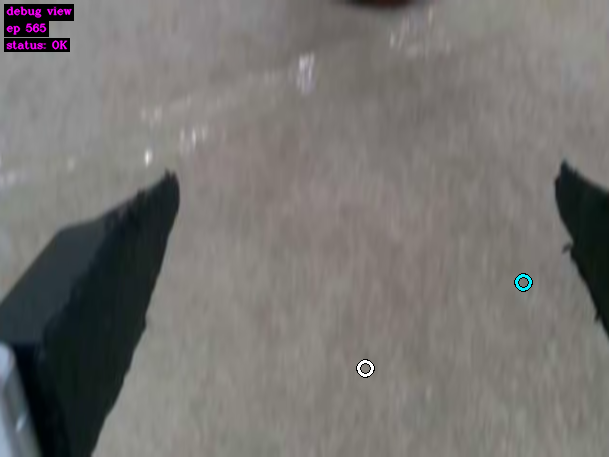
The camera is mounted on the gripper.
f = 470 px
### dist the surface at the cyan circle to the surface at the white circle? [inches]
4.9

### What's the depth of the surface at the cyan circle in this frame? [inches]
12.3

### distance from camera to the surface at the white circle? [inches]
10.9

